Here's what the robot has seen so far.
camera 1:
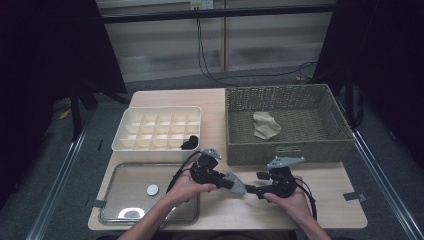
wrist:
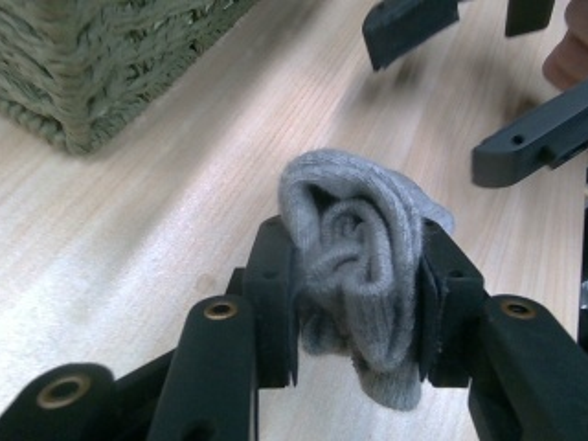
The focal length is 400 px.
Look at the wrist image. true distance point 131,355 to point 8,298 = 1.3 in
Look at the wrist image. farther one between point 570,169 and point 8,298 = point 570,169
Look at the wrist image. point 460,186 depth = 7.1 in
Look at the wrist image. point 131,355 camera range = 4.2 in
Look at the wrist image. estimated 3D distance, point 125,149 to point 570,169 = 9.1 in
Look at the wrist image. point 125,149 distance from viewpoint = 5.1 in
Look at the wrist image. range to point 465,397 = 5.4 in
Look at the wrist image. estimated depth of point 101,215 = 4.7 in
